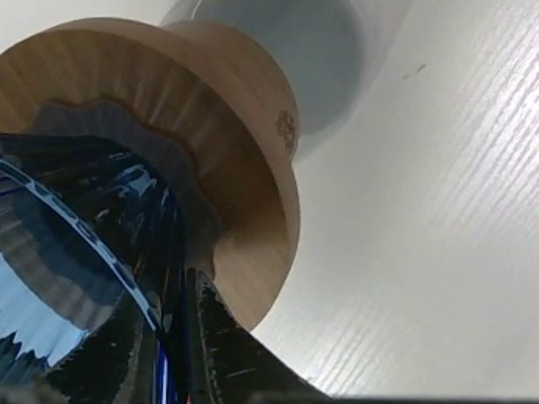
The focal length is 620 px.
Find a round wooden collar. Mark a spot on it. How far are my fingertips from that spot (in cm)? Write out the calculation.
Where the fingertips would meet: at (174, 278), depth ~ 14.9 cm
Round wooden collar: at (220, 127), depth ~ 14.0 cm
Ahead = object depth - fingertip depth = 14.0 - 14.9 = -0.9 cm
Right of the fingertips ~ 1.0 cm
Down from the fingertips ~ -3.5 cm
Distance = sqrt(ahead**2 + right**2 + down**2) = sqrt((-0.9)**2 + 1.0**2 + (-3.5)**2) = 3.7 cm
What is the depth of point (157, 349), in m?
0.093
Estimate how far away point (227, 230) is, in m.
0.153
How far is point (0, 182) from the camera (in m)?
0.166
